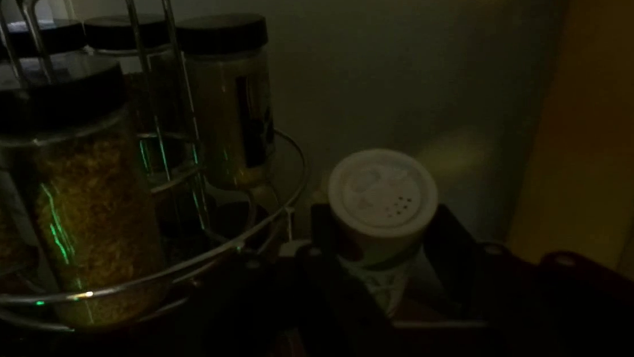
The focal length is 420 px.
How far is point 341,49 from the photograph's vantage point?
1.092 ft

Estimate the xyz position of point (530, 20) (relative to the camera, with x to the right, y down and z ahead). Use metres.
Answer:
(0.126, -0.094, 0.251)

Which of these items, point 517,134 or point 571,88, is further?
point 517,134

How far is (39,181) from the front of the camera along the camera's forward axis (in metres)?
0.123

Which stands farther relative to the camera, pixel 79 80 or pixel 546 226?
pixel 546 226

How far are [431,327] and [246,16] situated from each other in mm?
176

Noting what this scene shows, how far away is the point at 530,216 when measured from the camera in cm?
19.3

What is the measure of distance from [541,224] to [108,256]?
0.590 ft

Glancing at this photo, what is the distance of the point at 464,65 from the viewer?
283 mm

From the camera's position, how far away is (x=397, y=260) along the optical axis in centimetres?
16.2

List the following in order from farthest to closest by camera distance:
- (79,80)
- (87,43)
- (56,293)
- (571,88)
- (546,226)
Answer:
1. (87,43)
2. (546,226)
3. (571,88)
4. (56,293)
5. (79,80)

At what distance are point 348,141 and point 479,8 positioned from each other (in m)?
0.144

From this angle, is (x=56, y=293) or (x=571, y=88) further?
(x=571, y=88)

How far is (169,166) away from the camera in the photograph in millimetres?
232

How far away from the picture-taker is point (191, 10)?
1.339 feet

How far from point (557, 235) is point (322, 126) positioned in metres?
0.223

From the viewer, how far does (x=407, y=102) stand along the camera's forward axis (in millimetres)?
317

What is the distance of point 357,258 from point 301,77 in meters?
0.240

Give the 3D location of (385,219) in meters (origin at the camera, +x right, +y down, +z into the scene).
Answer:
(0.025, 0.015, 0.153)

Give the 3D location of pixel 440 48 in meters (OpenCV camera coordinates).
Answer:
(0.084, -0.089, 0.288)

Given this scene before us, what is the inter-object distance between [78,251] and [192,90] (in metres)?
0.105

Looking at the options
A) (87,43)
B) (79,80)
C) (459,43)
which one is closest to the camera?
(79,80)

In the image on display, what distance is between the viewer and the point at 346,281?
10.3 centimetres
